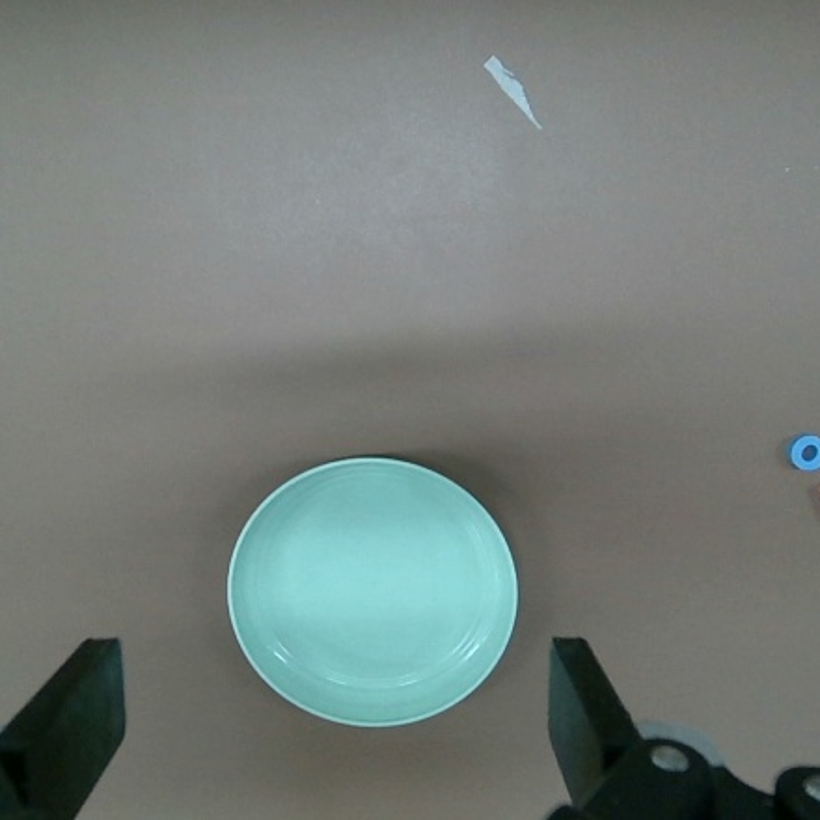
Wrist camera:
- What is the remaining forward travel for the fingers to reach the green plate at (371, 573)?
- Still 336 mm.
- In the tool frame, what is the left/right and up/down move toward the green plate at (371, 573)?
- Move the gripper 1 mm to the right and 103 mm down.
